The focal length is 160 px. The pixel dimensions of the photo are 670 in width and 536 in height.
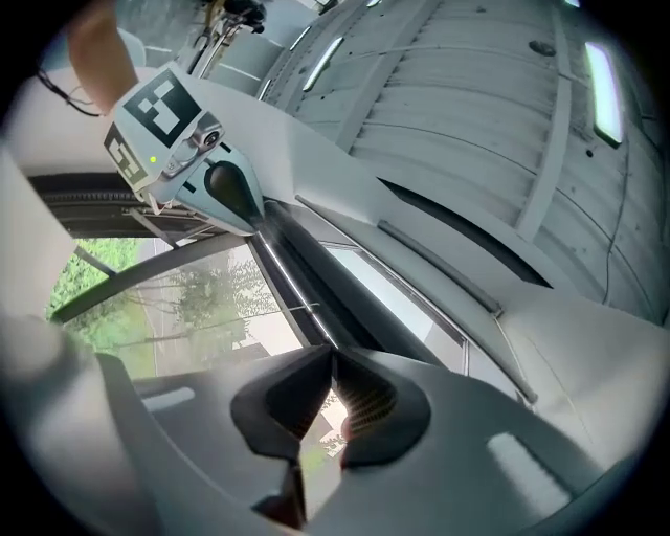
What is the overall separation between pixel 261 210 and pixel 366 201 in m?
0.623

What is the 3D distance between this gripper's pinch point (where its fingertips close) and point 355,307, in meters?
0.110

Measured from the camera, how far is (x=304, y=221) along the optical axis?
1.909 ft

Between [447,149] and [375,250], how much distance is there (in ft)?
4.221

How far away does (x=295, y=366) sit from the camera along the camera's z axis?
77mm

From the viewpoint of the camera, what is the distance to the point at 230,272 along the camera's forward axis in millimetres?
344

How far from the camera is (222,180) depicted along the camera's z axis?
150mm

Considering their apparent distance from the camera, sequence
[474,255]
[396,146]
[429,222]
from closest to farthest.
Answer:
[474,255] → [429,222] → [396,146]

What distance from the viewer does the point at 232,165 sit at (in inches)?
5.86

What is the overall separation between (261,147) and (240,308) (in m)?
0.390

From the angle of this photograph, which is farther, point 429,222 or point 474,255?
point 429,222

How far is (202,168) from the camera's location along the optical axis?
12.0cm

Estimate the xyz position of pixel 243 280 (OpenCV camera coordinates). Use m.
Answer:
(-0.204, 0.028, 0.335)

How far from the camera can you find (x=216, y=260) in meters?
0.365

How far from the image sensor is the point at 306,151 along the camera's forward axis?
407 mm

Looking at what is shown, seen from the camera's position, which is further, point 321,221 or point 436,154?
point 436,154

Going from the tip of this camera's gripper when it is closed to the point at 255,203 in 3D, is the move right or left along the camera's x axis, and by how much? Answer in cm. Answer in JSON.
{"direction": "left", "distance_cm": 8.9}

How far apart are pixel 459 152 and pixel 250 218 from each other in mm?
1429

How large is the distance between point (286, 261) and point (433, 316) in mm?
733

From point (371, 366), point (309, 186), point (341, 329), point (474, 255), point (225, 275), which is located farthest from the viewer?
point (474, 255)

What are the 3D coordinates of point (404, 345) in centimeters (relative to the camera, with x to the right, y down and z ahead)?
(8.7, 9.5, 17.3)

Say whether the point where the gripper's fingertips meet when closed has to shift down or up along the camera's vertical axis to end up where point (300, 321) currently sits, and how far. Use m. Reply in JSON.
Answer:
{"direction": "down", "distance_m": 0.028}

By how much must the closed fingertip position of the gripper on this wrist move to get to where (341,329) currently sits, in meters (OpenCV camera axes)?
(0.018, 0.025, 0.088)

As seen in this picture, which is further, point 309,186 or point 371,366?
point 309,186

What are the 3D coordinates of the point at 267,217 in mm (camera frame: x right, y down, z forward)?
(-168, -129, 382)

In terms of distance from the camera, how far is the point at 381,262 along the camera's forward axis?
0.293 metres

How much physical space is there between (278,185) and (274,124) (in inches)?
6.72
